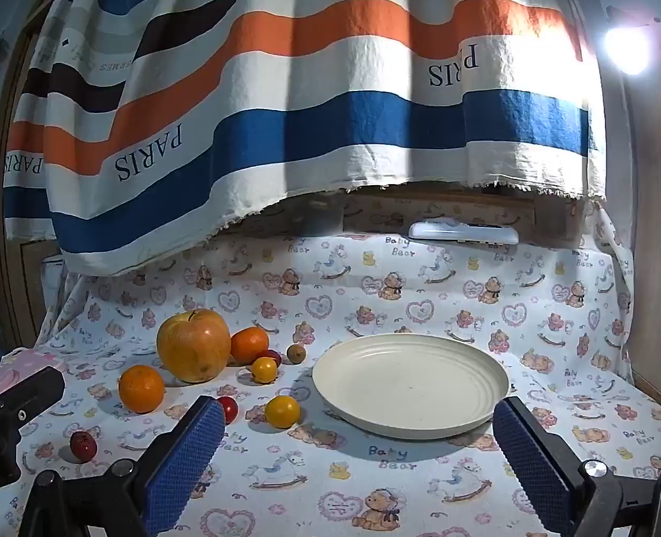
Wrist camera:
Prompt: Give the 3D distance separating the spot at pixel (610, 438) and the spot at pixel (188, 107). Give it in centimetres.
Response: Roughly 61.2 cm

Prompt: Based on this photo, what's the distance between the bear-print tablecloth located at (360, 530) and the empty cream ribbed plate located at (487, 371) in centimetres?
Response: Roughly 22.8 cm

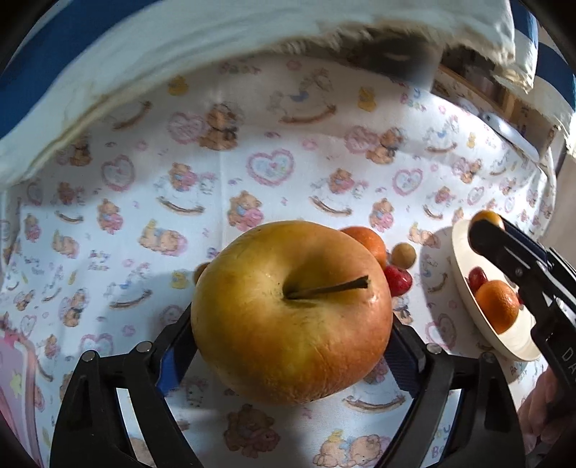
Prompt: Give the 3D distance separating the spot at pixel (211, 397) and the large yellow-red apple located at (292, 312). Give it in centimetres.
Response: Roughly 8.5 cm

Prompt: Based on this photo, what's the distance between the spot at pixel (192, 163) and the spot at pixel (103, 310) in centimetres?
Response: Roughly 13.5 cm

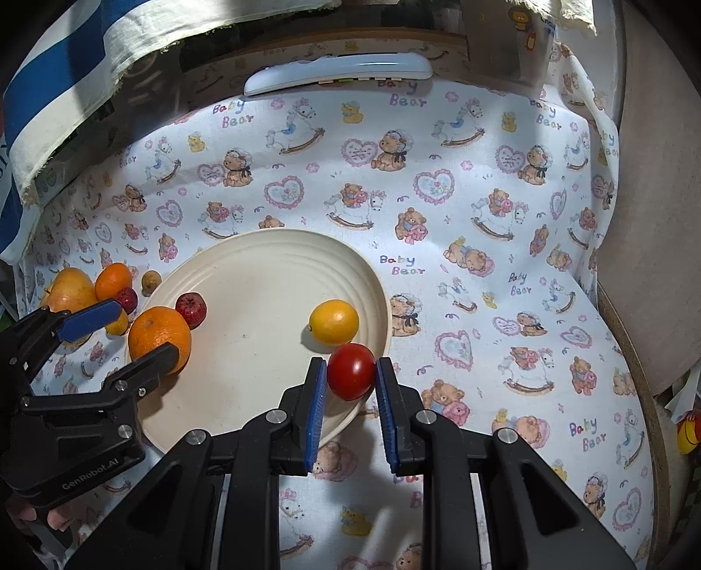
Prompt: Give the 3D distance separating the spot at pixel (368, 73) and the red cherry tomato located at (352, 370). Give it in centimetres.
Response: Roughly 18.3 cm

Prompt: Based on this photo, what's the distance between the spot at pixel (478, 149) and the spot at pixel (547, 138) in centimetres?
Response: Roughly 7.2 cm

